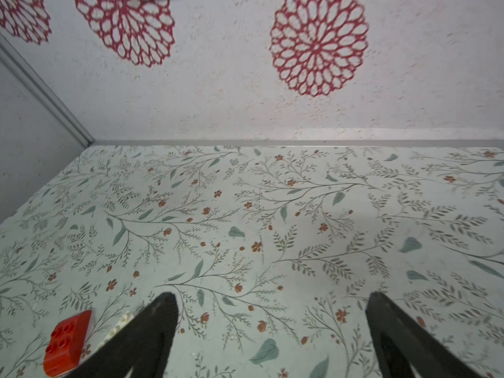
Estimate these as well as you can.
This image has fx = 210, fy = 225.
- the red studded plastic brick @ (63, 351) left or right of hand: Left
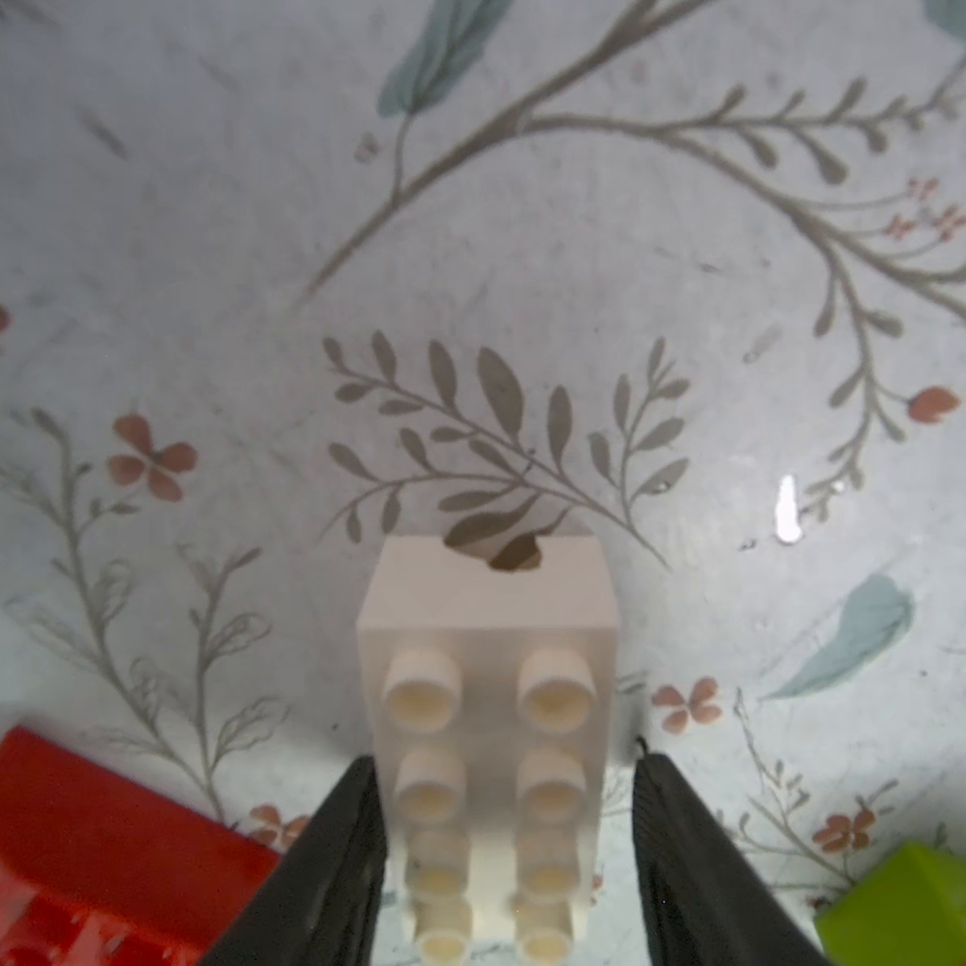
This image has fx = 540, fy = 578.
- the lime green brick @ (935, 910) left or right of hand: Right
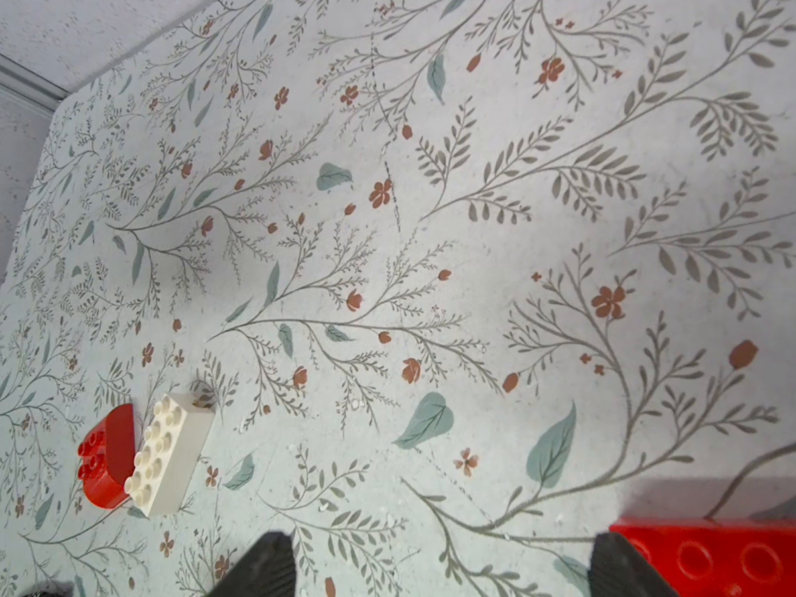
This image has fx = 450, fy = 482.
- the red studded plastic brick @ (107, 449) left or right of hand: Left
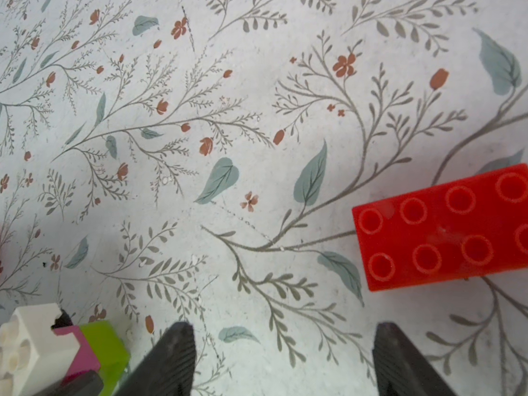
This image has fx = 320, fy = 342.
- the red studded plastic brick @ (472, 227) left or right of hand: Right
